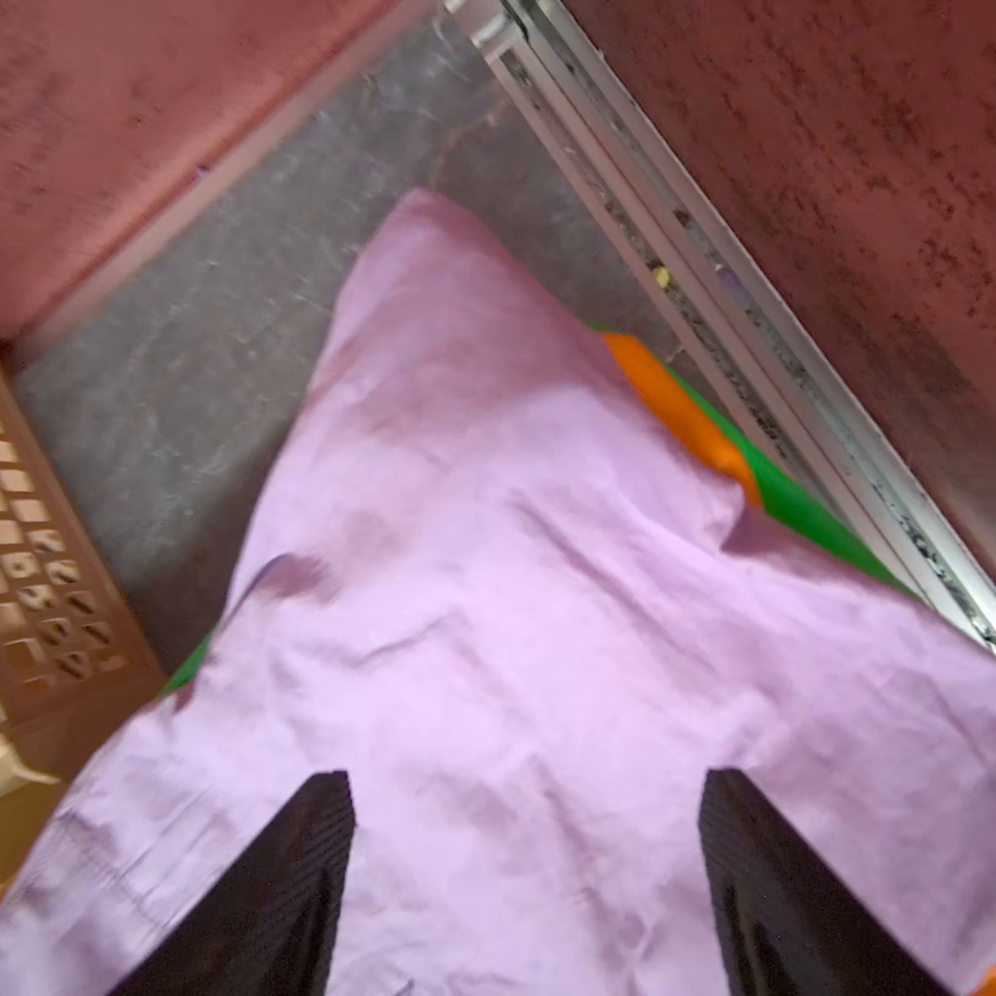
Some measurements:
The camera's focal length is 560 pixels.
Relative to my fingertips, how far to the side is the lilac pants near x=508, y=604, in millimetres?
Answer:
left 4 millimeters
The lilac pants are how far from the camera, in millimetres?
Answer:
about 180 millimeters
